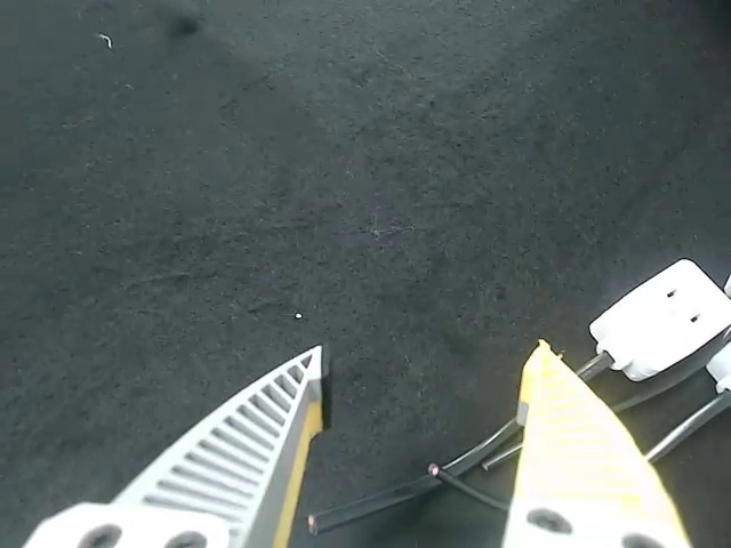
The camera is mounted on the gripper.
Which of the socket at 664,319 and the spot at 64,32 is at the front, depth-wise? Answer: It's the socket at 664,319.
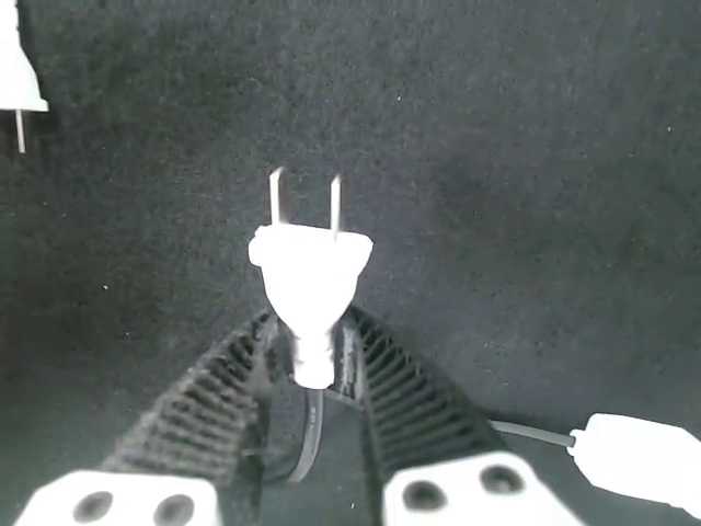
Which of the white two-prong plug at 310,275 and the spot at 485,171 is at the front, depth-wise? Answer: It's the white two-prong plug at 310,275.
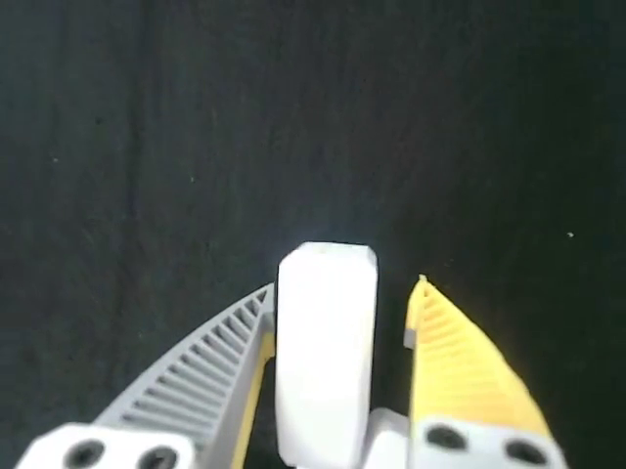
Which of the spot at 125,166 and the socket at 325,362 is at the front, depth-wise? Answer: It's the socket at 325,362.
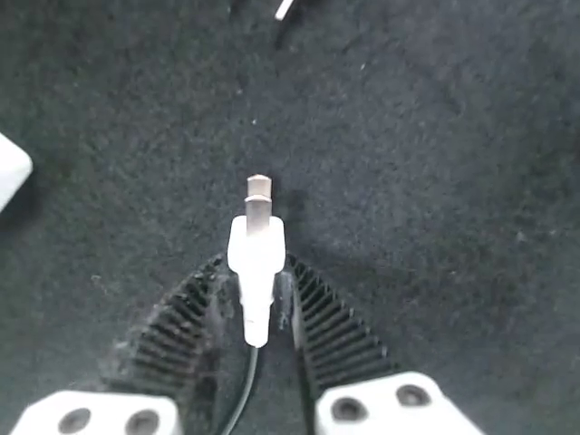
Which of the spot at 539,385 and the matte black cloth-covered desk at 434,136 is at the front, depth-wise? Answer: It's the matte black cloth-covered desk at 434,136.
